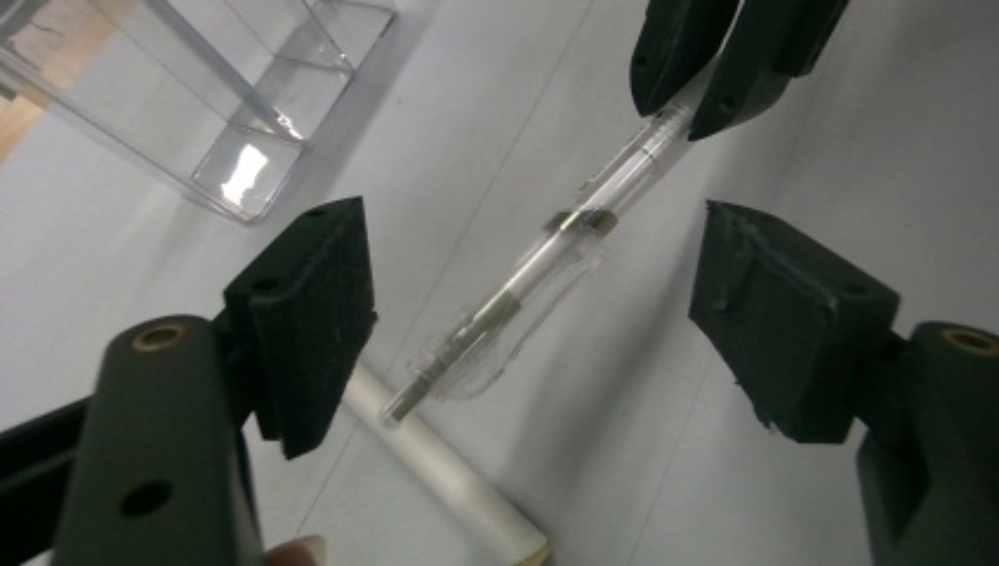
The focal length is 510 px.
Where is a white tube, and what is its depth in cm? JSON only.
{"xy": [500, 527], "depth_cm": 13.5}
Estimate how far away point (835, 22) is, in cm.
9.9
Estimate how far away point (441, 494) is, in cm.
14.4
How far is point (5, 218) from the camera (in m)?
0.28
